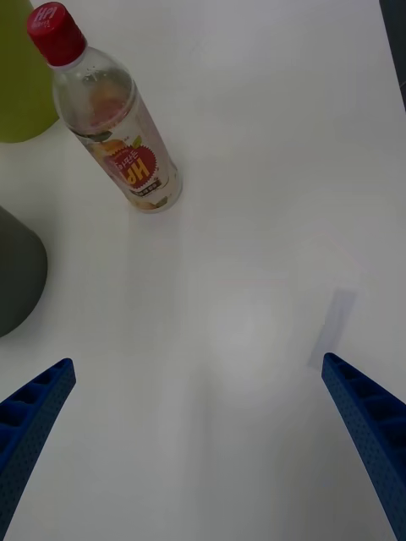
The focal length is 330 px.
front-most of pixel (112, 51), the plastic bottle at (112, 119) - the plastic bottle at (112, 119)
farther-by pixel (145, 20) vs pixel (291, 292) - 0.161 m
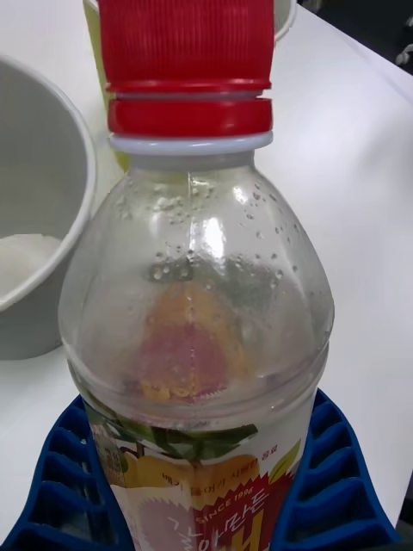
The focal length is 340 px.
front-most of pixel (29, 184), pixel (90, 157) - pixel (90, 157)
farther-by pixel (42, 56) vs the gray bin at (39, 216) - 0.141 m
